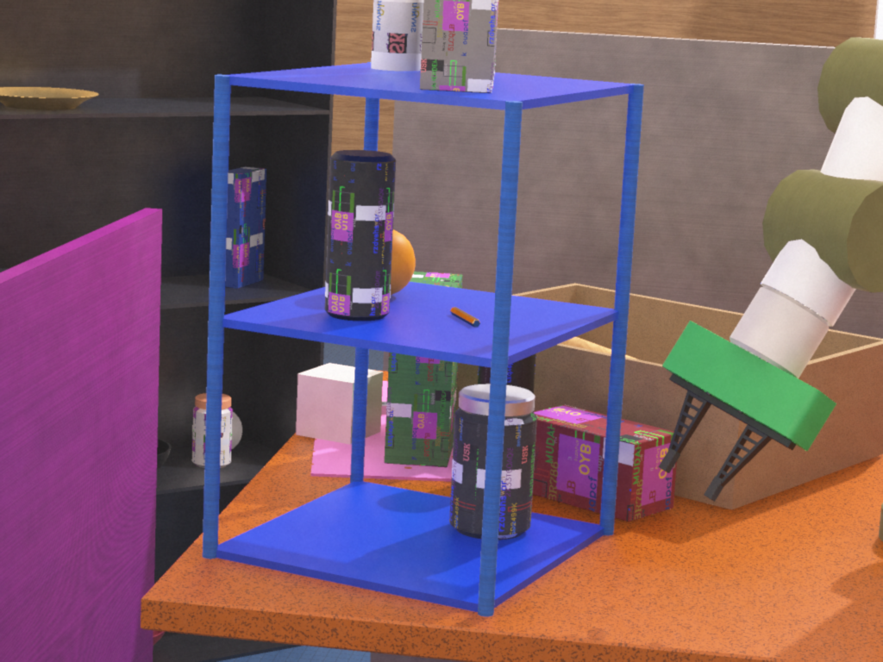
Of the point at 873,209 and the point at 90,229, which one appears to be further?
the point at 90,229

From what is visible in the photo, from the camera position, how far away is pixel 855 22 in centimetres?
509.4

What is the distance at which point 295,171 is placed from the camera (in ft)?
10.31

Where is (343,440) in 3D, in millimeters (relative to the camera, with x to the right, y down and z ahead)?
(-98, 110, 2037)

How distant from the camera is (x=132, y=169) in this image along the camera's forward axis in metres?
3.10

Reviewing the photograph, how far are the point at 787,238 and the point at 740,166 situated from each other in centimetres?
95.0

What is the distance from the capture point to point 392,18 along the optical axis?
1.72 m

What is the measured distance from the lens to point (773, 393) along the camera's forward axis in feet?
5.14

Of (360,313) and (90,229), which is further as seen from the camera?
(90,229)

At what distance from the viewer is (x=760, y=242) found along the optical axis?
2.55 meters

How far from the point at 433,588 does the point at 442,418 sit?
14.90 inches

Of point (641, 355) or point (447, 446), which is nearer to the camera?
point (447, 446)

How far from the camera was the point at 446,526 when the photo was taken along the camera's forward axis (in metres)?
1.76

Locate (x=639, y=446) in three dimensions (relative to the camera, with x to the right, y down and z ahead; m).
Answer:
(0.176, 0.103, 1.806)

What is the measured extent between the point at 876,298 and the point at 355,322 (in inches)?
43.06

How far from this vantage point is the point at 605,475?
69.75 inches

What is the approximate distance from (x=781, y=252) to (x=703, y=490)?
357mm
